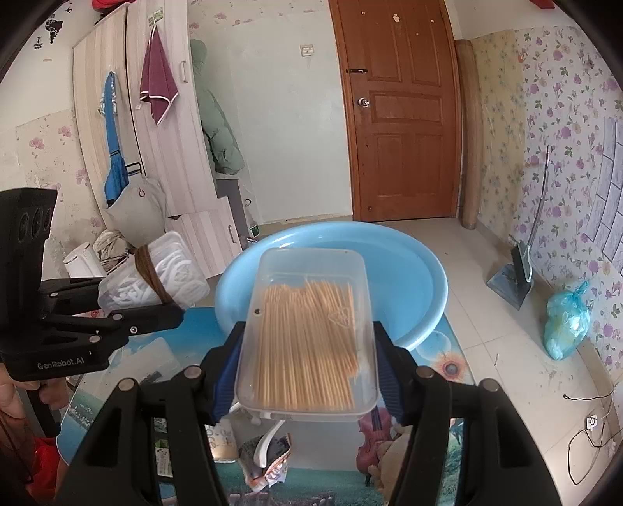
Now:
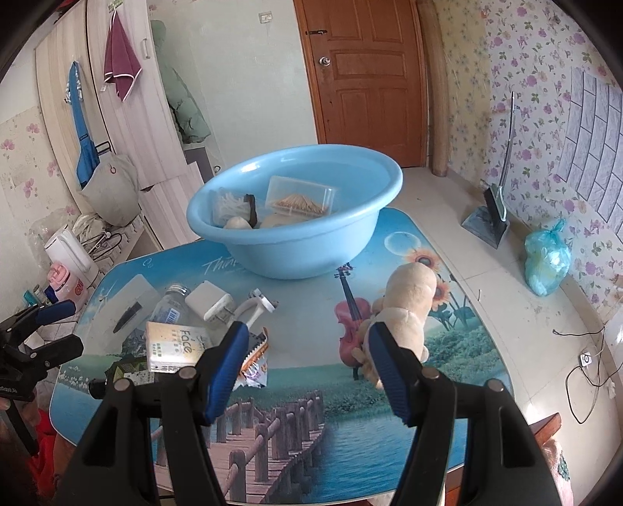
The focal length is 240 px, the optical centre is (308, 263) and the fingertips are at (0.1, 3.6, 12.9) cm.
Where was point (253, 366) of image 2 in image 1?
[275, 470]
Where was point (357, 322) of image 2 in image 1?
[377, 433]
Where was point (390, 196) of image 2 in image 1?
[435, 322]
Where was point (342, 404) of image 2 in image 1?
[351, 505]
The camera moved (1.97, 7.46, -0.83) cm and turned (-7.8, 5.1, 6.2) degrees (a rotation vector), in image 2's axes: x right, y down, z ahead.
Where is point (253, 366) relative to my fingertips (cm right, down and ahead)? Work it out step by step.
Same point in image 1: (275, 470)
Lens distortion: too large to triangulate
Estimated depth ≈ 16.9 cm
Right of the camera ≈ -4.3 cm
Down from the camera ≈ 7.9 cm
From the fingertips = (right, down, depth) - fingertips = (-4.3, 7.9, 16.9) - (0.1, 3.6, 12.9) = (-4.4, 4.3, 4.0) cm
Would closing now pinch that exact spot? no
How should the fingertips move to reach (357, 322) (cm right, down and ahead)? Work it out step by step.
Same point in image 1: (377, 433)
Lens distortion: too large to triangulate
Estimated depth ≈ 21.4 cm
Right of the camera ≈ 4.5 cm
Down from the camera ≈ 5.5 cm
From the fingertips = (right, down, depth) - fingertips = (4.5, 5.5, 21.4) - (0.1, 3.6, 12.9) = (4.4, 1.9, 8.5) cm
Would closing now pinch that exact spot? no
